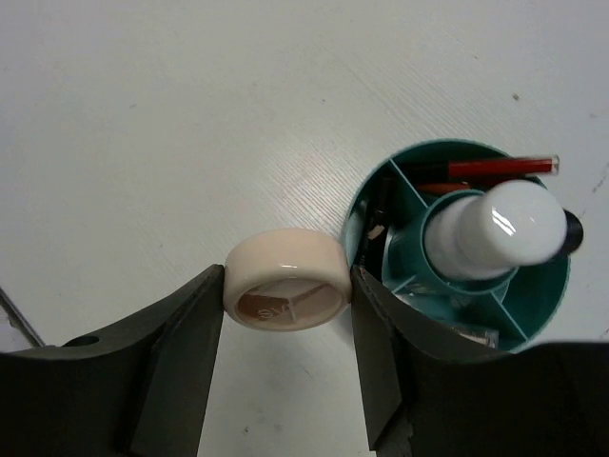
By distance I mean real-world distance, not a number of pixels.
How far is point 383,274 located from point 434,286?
6.4 cm

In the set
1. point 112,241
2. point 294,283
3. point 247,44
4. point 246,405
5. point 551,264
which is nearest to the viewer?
point 294,283

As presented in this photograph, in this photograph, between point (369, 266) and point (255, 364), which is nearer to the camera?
point (369, 266)

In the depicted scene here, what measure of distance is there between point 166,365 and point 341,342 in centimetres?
25.6

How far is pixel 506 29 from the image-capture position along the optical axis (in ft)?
1.22

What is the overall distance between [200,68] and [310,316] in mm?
317

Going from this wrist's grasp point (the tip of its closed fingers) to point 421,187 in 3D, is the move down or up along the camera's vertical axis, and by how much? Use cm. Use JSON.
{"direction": "up", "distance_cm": 5.1}

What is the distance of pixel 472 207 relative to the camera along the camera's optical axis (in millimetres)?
168

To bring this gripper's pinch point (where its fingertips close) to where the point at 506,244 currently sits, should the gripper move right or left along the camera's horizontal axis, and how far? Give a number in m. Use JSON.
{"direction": "right", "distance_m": 0.089}

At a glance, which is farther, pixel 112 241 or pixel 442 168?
pixel 112 241

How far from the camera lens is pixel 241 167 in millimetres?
354

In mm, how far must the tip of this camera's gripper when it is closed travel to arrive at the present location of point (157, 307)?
60

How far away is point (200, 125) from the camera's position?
1.189 feet

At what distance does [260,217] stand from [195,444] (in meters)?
0.25

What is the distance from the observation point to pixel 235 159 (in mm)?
355

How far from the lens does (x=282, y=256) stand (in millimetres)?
125

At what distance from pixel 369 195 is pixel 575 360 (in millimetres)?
236

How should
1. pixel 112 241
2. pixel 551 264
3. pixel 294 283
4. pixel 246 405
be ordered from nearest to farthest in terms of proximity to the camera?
1. pixel 294 283
2. pixel 551 264
3. pixel 246 405
4. pixel 112 241

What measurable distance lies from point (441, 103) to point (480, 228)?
0.24 m

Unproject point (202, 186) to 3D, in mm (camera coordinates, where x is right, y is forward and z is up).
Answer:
(-97, 352, 45)

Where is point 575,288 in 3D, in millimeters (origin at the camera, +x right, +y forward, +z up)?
(241, 328, -49)

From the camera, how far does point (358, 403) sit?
0.32 m

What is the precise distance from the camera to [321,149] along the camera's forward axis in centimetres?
35.5

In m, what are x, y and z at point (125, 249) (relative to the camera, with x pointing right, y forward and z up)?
(-0.166, 0.343, -0.015)

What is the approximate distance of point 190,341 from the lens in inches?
4.02

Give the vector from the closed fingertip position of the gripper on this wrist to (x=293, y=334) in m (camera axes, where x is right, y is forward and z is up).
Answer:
(-0.004, 0.178, -0.072)

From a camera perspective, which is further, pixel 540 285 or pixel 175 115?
pixel 175 115
